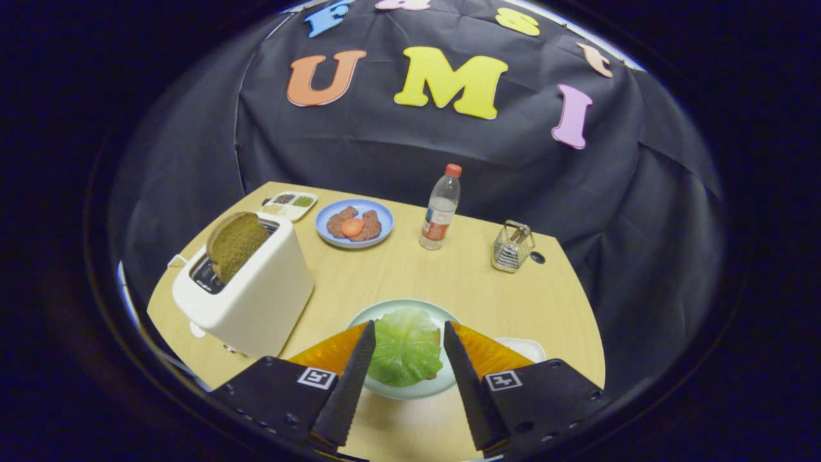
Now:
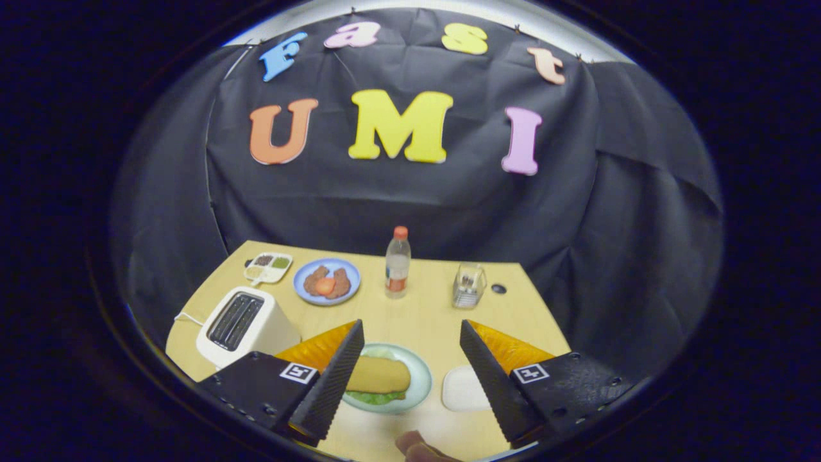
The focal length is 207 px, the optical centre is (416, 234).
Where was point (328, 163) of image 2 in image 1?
[371, 107]
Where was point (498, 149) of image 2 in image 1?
[548, 118]
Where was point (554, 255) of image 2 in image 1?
[588, 237]
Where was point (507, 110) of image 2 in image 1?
[559, 86]
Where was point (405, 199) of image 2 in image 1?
[450, 151]
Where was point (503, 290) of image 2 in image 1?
[541, 260]
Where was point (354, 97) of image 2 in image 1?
[406, 51]
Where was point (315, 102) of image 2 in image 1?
[363, 53]
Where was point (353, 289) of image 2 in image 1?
[384, 233]
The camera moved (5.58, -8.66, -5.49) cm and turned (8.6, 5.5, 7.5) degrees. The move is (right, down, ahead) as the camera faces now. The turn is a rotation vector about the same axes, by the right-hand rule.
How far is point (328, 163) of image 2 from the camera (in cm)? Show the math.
In image 1: (371, 107)
Lens distortion: too large to triangulate
Estimated depth ≈ 66.7 cm
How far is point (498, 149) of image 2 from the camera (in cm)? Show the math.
In image 1: (548, 118)
Lens distortion: too large to triangulate
Estimated depth ≈ 66.6 cm
